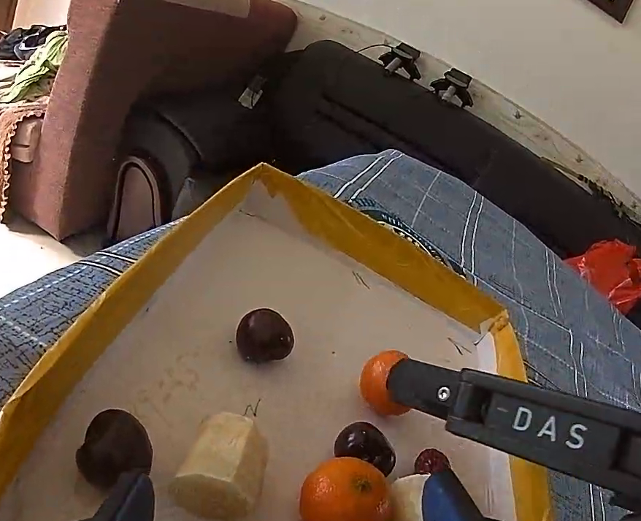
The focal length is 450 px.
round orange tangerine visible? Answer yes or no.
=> Yes.
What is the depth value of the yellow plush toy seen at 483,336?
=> This photo doesn't show any yellow plush toy.
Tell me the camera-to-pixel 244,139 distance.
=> 54.6 inches.
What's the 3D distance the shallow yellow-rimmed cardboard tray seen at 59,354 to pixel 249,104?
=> 60.6 inches.
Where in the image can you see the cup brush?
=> I don't see the cup brush anywhere in the frame.
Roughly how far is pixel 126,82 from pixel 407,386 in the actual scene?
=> 50.4 inches.
